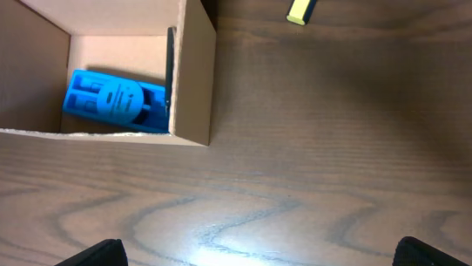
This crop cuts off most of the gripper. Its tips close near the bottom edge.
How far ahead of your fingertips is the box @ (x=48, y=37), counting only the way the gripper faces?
26.9 cm
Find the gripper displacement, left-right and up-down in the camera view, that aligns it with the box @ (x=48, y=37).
left by 23.9 cm / up by 6.1 cm
